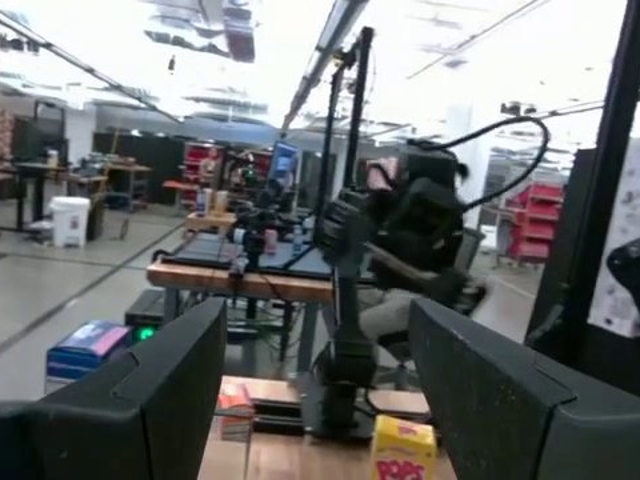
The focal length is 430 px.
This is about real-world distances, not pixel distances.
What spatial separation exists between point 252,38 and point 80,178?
288.3 centimetres

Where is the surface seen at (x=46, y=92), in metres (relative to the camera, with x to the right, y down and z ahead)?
(-3.469, -1.867, 5.175)

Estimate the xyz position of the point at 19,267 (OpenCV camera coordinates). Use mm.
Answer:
(-3030, 277, 4085)

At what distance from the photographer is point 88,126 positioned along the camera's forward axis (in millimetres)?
5420

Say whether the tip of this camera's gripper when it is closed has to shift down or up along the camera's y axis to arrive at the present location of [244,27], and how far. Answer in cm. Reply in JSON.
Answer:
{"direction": "up", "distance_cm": 228.5}

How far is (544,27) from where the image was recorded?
14.515 feet

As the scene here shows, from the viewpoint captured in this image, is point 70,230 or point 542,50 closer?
point 542,50

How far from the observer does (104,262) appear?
4695mm

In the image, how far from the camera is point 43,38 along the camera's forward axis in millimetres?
4704

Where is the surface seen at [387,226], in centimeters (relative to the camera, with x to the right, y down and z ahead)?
(6.9, -1.4, 46.1)

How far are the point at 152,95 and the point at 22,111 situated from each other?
64.60 inches

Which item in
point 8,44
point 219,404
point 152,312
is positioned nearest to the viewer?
point 219,404

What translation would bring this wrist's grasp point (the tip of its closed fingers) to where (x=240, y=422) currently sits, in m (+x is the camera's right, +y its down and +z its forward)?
(-0.102, 0.210, 0.426)

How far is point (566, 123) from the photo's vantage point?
535.4 centimetres

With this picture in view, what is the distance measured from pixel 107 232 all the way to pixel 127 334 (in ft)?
20.51

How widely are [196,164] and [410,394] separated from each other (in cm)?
534.8

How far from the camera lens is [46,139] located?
524.7cm

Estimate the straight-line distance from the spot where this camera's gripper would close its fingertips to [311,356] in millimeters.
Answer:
1796

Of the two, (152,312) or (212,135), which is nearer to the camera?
(152,312)

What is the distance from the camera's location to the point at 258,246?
1.83 m

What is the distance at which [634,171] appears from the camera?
9.866ft

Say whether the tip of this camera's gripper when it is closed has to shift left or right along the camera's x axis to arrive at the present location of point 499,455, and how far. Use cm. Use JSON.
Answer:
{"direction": "right", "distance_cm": 2.8}

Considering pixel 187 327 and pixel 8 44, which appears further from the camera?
pixel 8 44

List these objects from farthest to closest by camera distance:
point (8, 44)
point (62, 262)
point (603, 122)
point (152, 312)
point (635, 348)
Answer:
point (8, 44) > point (62, 262) > point (635, 348) > point (152, 312) > point (603, 122)

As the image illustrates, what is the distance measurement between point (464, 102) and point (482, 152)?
0.63m

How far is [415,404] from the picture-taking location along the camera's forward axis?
2.846 ft

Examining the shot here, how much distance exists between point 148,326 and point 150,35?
167.68 inches
